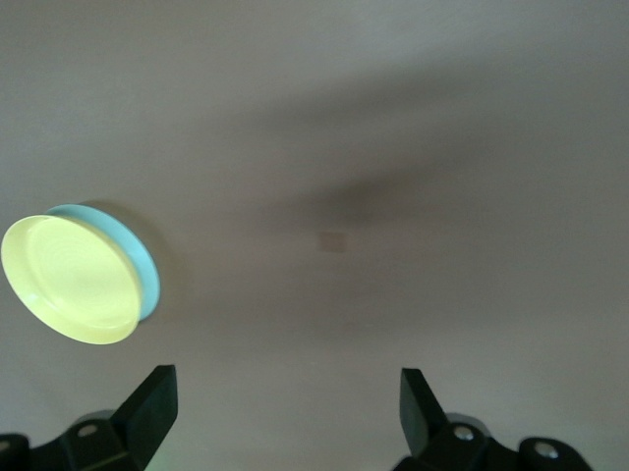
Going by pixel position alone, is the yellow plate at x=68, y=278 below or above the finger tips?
Above.

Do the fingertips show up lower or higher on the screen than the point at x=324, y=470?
Higher.

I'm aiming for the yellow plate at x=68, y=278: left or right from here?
left

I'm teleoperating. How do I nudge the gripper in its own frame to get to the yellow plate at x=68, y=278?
0.308 m left, 0.031 m down, 0.326 m forward.

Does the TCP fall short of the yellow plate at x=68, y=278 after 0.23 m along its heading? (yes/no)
Yes.

